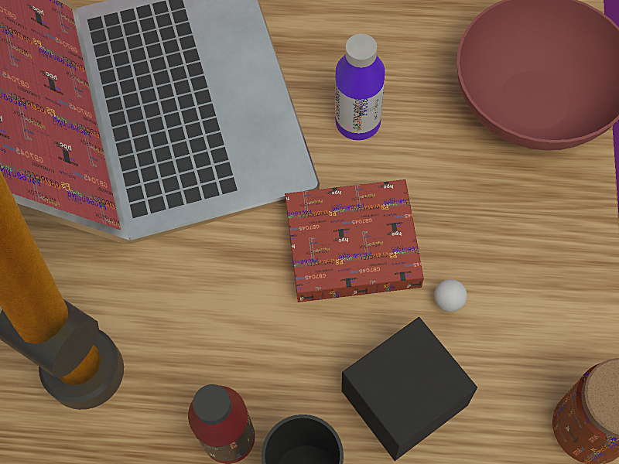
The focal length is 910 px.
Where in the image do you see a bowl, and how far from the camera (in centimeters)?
(542, 72), 100.6 centimeters

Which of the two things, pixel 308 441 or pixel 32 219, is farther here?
pixel 32 219

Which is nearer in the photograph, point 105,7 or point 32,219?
point 32,219

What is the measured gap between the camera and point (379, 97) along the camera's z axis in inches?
36.33

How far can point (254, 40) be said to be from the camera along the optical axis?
102.4 centimetres

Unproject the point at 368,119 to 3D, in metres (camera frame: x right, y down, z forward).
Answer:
(0.061, -0.117, 0.945)

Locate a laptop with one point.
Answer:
[145,114]

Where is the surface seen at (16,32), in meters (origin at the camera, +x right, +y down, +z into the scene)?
(-0.297, -0.203, 0.923)

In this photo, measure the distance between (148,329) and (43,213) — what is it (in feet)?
0.511

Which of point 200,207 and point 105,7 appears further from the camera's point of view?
point 105,7

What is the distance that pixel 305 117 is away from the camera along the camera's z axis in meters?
0.994

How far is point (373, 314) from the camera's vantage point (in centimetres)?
89.7

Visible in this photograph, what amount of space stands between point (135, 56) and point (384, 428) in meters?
0.504

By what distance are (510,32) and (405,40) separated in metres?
0.116

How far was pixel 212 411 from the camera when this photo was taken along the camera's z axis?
72.9 centimetres

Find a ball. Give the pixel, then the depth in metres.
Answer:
[450, 295], 0.871 metres

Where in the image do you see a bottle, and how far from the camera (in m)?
[221,424], 0.743 m

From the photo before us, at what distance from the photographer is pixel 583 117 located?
3.194 ft

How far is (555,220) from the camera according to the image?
3.068 feet

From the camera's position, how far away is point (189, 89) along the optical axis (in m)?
0.998

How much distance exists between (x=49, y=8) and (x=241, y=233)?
33.2 cm
